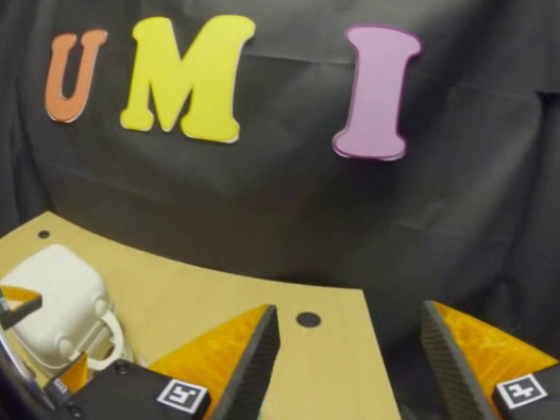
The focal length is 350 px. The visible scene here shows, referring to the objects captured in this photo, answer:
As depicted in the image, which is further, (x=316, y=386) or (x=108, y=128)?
(x=108, y=128)

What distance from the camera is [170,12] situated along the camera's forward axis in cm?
68.2

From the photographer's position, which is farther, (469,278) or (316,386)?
(469,278)

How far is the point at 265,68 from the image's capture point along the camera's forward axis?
0.69m

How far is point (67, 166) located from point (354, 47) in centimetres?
84.4

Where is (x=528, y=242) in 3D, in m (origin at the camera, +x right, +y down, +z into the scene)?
(0.641, 0.109, 0.741)

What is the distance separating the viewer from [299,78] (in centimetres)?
68.6

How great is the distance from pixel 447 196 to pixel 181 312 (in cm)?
67.9

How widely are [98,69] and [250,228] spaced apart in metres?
0.62

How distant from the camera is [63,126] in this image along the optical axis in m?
0.83

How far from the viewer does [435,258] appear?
0.80 metres

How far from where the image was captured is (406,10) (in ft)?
1.97

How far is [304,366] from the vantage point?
1.983ft

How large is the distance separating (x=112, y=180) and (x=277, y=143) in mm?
464

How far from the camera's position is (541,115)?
2.162ft

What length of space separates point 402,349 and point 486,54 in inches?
36.91

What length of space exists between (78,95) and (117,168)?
0.27 m

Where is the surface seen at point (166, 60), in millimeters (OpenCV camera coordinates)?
(-282, -386, 719)

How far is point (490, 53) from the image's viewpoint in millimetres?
627

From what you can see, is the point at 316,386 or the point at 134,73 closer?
the point at 316,386

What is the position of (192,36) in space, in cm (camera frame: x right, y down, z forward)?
(-21.7, -43.8, 69.1)
